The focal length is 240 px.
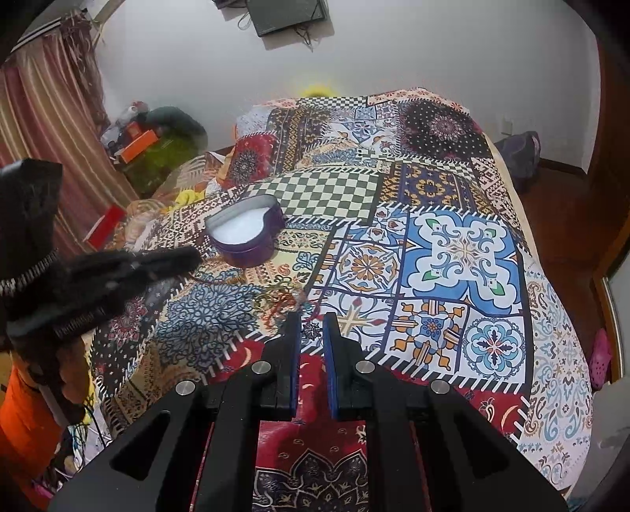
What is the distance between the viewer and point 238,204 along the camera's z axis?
1.016 ft

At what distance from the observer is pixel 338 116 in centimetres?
64.5

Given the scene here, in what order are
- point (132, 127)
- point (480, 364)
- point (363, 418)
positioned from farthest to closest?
point (132, 127) > point (480, 364) > point (363, 418)

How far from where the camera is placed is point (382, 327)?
17.0cm

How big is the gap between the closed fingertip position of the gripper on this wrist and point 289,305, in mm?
89

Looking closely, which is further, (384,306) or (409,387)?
(384,306)

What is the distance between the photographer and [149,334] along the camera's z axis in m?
0.240

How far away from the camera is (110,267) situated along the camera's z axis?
13.9 cm

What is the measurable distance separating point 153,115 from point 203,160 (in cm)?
76.8

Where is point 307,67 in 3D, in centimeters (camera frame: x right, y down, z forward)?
(0.1, -110.8, 107.3)

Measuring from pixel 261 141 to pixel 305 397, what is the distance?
667 mm

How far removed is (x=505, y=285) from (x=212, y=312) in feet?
0.943

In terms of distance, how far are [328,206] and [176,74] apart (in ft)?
5.841

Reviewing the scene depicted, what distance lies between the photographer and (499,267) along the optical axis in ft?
0.609

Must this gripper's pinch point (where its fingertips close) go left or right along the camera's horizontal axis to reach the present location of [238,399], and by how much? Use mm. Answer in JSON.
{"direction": "left", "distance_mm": 22}

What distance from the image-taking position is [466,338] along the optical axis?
15.7cm

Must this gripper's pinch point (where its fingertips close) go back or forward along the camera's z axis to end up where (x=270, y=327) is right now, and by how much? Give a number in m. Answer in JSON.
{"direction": "forward", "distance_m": 0.068}

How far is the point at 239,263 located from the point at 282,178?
0.562 ft

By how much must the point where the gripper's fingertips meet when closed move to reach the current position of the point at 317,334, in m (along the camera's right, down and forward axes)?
(0.007, 0.021, 0.055)

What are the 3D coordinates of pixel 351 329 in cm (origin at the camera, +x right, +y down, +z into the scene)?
(3.3, 5.3, 17.8)

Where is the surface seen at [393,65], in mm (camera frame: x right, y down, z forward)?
(469, -1063, 945)

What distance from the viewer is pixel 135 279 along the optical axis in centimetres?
11.6

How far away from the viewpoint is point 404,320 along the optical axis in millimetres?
171

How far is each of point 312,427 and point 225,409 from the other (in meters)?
0.087

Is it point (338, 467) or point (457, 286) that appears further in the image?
point (457, 286)

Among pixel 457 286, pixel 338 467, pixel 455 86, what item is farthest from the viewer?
pixel 455 86
